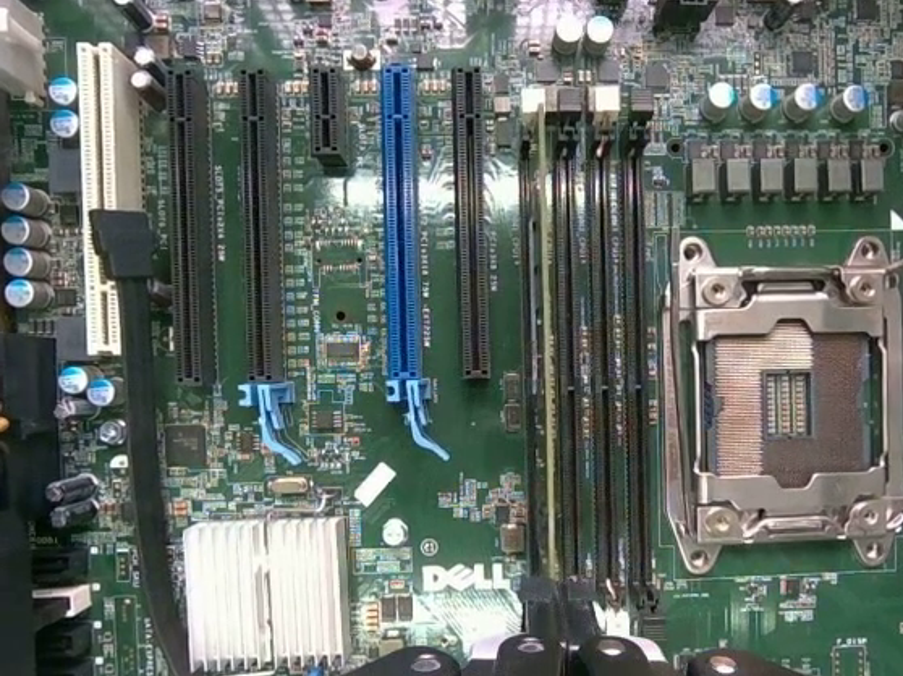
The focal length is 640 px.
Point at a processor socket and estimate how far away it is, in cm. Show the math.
Pixel: (788, 403)
Edge pixels: (781, 267), (790, 540)
Size in the image = √((790 − 781)² + (540 − 267)²) = 273 px
Actual size ≈ 8.3 cm
Depth = focal length × actual size / size in the image = 640 × 8.3 / 273 = 19.5 cm
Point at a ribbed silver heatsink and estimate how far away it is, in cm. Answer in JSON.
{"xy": [267, 594], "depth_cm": 18.2}
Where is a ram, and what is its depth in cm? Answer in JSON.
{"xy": [551, 363], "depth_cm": 19.2}
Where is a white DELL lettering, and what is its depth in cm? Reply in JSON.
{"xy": [471, 578], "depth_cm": 19.4}
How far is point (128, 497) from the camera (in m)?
0.19
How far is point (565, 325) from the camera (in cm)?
19.2
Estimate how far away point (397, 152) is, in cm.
18.5
